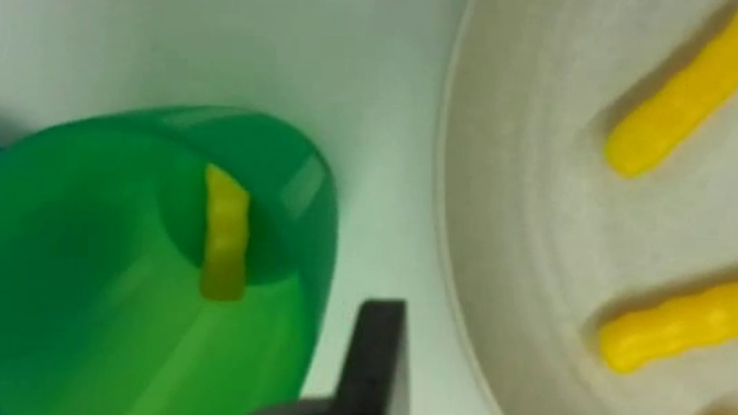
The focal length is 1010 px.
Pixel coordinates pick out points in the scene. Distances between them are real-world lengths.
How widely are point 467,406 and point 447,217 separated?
0.078m

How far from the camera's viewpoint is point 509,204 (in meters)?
0.255

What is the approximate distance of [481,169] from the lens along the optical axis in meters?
0.245

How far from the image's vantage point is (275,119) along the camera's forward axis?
0.881 feet

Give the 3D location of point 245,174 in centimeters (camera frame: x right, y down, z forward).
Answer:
(-2.4, -0.6, 20.4)

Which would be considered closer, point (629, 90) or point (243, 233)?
point (629, 90)

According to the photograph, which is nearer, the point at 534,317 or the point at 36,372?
the point at 36,372

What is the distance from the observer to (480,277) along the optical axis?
9.81 inches

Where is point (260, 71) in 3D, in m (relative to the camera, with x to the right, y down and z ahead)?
(-0.028, -0.036, 0.275)

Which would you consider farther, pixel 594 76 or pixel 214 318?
pixel 214 318

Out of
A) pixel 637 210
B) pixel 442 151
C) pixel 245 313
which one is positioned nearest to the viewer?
pixel 442 151

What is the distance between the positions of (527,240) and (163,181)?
0.329 ft

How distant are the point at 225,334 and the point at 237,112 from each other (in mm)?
62

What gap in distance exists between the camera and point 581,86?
9.81 inches

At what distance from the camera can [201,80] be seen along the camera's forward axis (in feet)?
0.915

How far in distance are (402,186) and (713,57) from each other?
8.9 centimetres

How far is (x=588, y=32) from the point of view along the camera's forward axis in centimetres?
24.4

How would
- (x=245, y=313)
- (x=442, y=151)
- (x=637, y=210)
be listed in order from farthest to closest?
(x=245, y=313)
(x=637, y=210)
(x=442, y=151)

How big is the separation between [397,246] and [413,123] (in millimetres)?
35

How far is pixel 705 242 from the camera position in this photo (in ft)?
0.839

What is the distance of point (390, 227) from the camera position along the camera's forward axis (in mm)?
280

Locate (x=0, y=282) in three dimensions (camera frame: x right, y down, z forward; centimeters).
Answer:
(-7.9, 1.6, 23.1)

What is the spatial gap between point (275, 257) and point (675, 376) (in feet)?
0.373
